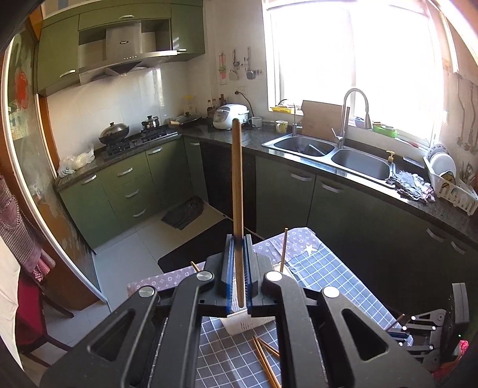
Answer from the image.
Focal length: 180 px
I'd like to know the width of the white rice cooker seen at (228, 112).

0.31 metres or so.

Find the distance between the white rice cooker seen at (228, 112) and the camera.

1.47 metres, roughly.

